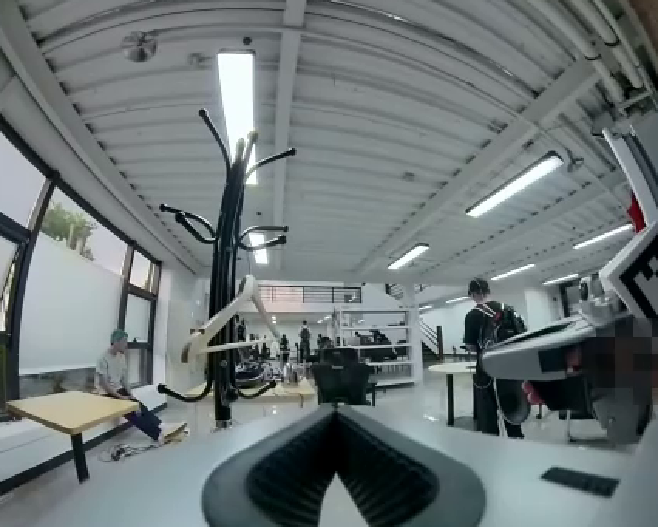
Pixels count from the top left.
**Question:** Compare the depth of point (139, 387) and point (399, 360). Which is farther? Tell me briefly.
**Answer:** Point (399, 360) is the farther one.

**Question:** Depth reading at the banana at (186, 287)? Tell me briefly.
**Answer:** There isn't a banana in this view.

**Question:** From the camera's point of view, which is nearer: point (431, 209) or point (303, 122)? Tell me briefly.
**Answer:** Point (303, 122) is closer to the camera.

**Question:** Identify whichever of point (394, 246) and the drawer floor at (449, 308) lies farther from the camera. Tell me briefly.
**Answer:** I don't see the drawer floor anywhere in the frame.

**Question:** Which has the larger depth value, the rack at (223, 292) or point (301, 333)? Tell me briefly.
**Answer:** Point (301, 333) is more distant.

